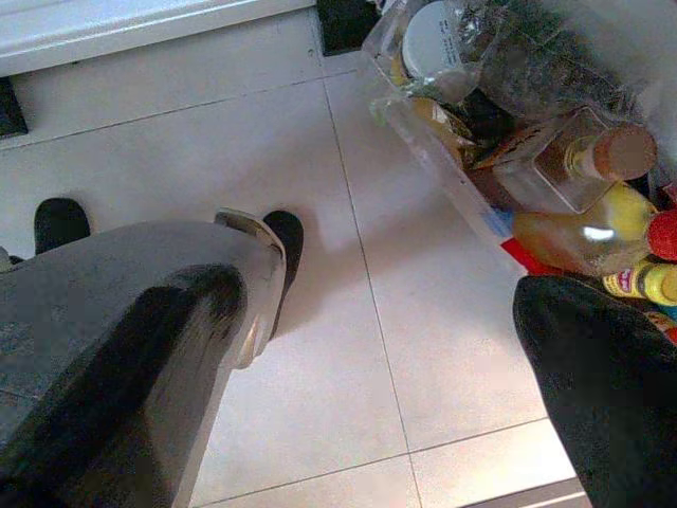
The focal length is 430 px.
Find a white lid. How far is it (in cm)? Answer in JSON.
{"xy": [428, 44], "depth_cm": 41.6}
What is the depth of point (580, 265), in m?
0.334
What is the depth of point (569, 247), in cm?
33.4
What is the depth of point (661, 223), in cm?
28.7
